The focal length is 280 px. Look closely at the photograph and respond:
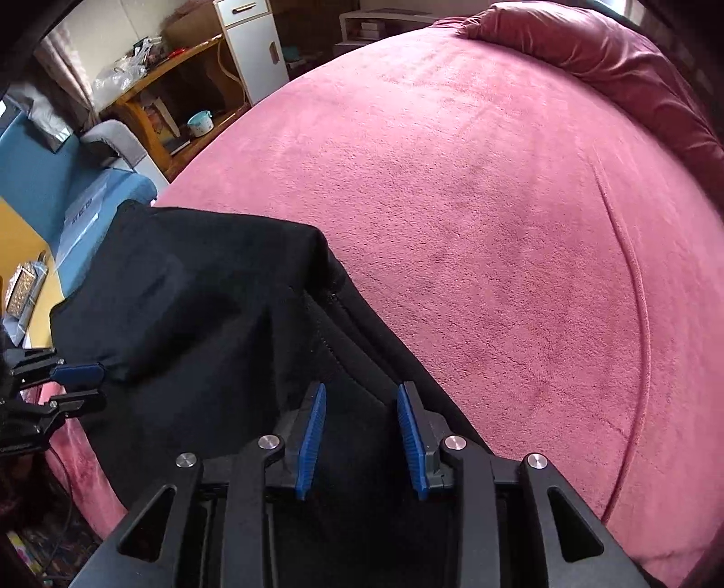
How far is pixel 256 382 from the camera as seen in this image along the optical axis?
0.144 meters

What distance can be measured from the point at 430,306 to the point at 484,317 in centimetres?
3.4

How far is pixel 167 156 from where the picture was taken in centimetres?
71.6

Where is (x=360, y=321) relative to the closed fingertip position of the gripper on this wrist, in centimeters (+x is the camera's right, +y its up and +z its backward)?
(-0.1, 3.3, -2.1)

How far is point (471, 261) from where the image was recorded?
0.172 meters

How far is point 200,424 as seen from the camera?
0.140m

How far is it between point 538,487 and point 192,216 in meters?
0.267

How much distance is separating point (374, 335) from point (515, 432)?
0.100m

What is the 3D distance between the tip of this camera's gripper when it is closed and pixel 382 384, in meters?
0.010

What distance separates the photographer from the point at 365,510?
0.367 ft

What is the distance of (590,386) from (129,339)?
1.084ft

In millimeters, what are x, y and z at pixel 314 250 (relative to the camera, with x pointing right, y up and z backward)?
(-26, 37, -155)

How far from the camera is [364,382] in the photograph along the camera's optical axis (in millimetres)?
130

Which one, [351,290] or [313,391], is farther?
[351,290]

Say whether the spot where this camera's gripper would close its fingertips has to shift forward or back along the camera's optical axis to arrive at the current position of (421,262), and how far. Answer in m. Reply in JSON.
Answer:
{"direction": "forward", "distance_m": 0.045}

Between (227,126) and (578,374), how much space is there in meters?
1.291

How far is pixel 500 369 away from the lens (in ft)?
0.478

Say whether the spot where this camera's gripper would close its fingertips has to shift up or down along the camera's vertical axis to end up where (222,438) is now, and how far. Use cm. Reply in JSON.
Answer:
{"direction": "down", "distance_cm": 3.5}

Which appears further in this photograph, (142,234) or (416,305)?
(142,234)

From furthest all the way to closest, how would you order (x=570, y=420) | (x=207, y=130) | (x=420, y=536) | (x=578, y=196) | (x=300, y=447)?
(x=207, y=130)
(x=578, y=196)
(x=570, y=420)
(x=420, y=536)
(x=300, y=447)

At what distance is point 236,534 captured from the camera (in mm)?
42

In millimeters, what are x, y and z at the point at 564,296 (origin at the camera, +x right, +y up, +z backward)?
(144, 13, -157)

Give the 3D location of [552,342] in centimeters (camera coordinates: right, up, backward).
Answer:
(12.4, -1.7, -14.7)

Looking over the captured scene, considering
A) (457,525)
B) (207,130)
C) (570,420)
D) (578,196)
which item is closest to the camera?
(457,525)

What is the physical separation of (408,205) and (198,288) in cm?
15.9

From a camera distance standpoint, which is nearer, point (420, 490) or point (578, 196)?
point (420, 490)

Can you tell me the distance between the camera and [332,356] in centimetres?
13.4
